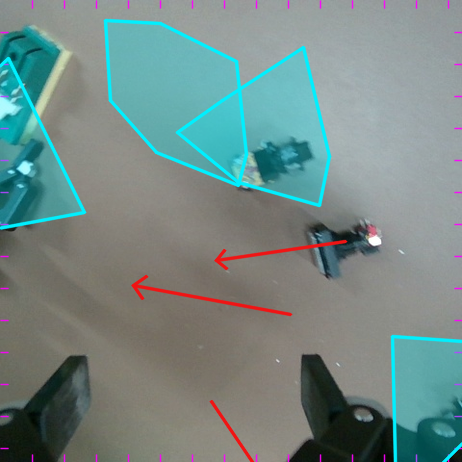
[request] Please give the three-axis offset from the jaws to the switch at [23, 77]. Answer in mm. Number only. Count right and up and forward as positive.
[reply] (-183, +191, +233)
